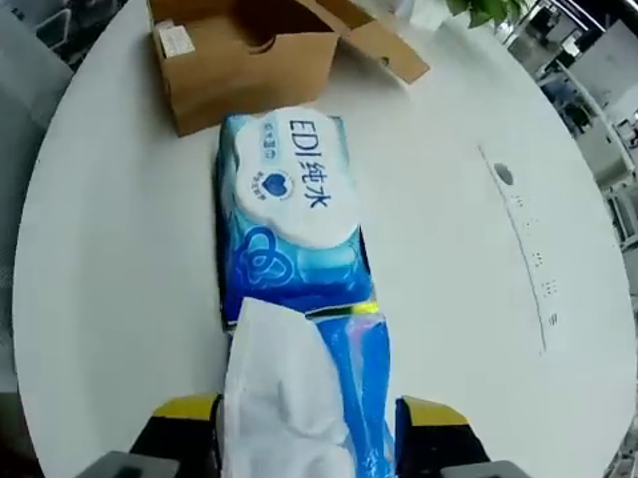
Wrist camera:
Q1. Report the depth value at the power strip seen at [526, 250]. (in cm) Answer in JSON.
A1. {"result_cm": 29.2}

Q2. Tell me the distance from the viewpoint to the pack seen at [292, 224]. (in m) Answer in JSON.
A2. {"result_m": 0.150}

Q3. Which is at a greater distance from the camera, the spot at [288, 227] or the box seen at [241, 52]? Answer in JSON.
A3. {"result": "box seen at [241, 52]"}

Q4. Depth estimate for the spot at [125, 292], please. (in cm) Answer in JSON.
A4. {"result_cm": 17.4}

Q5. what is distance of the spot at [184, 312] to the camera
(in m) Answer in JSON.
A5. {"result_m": 0.181}

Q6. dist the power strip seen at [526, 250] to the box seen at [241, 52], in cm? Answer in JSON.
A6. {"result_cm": 38.1}

